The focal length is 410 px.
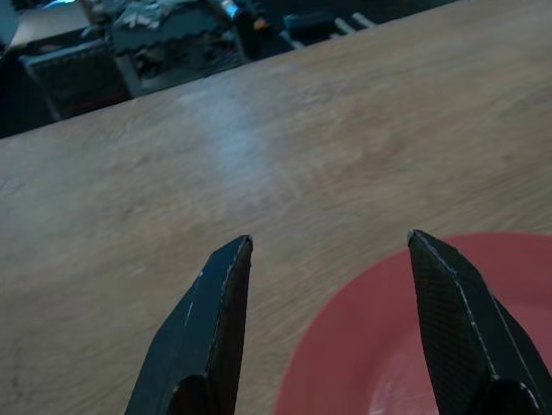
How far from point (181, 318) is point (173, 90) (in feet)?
1.267

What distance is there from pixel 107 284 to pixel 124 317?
0.028 m

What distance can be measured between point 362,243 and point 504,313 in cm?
16.4

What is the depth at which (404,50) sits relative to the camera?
1.331 feet

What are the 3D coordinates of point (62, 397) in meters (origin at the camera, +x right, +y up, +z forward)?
(-0.098, -0.087, 0.197)

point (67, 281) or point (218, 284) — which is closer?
point (218, 284)

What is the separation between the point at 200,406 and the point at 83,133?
365 mm

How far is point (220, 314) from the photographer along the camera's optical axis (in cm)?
7.5

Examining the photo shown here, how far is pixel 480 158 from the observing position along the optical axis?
27.3 cm

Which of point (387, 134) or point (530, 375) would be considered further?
point (387, 134)

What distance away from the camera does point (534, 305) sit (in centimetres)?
19.1

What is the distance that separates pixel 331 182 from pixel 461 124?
0.114 m

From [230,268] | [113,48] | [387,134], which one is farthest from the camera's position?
[113,48]

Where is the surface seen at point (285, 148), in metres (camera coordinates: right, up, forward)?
(0.007, 0.045, 0.318)

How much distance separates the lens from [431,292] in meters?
0.091

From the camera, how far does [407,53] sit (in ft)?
1.317

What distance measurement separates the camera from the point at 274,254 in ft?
0.785

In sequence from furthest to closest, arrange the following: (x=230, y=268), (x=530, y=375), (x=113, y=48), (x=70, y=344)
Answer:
(x=113, y=48) → (x=70, y=344) → (x=230, y=268) → (x=530, y=375)

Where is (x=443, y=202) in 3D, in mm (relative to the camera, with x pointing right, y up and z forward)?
(103, 3, 249)

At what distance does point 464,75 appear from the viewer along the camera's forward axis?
1.168ft

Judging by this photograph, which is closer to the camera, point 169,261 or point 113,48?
point 169,261

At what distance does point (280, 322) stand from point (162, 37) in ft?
4.383

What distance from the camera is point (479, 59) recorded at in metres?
0.374
